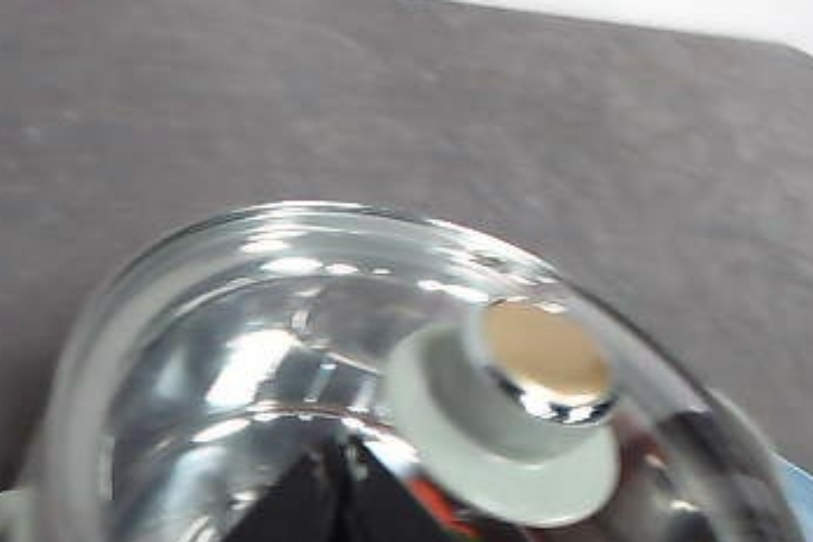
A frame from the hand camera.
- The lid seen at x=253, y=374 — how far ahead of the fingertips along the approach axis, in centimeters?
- 21.5 centimeters
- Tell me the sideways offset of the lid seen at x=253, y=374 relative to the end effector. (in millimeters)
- Left by 29 millimeters
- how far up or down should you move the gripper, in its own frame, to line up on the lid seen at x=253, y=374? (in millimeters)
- Down by 95 millimeters
